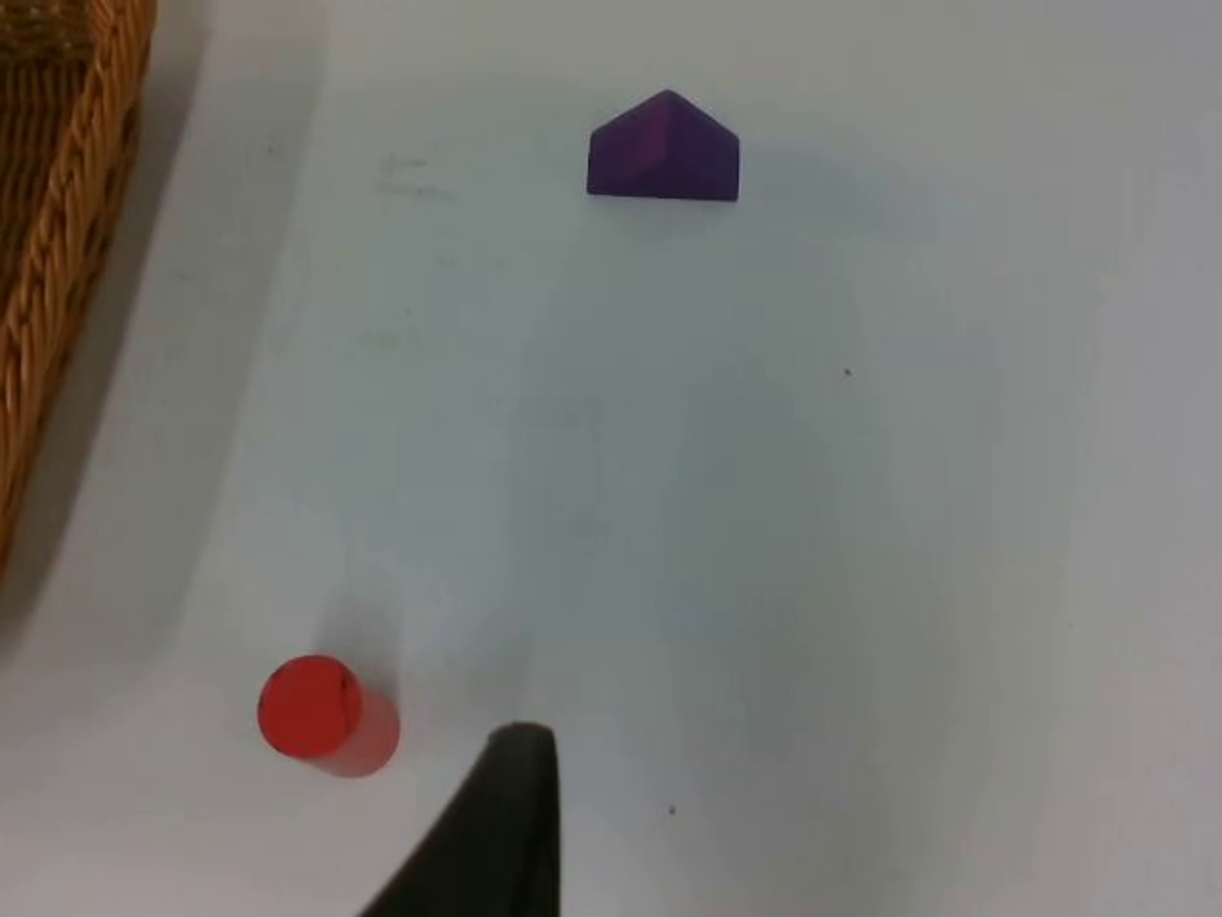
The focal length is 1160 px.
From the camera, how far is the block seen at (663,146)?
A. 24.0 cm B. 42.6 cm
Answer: B
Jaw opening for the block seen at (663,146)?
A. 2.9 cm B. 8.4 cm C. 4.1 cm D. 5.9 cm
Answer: C
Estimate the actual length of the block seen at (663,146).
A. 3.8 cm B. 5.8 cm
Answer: B
